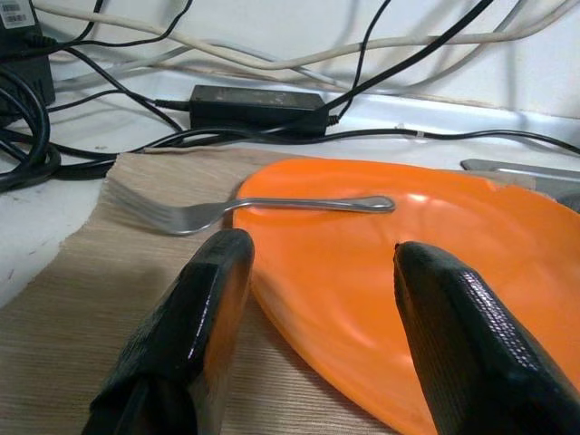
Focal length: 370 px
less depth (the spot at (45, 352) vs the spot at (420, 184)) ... the spot at (45, 352)
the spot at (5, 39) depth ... 301 mm
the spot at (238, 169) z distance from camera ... 276 mm
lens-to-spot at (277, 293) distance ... 173 mm
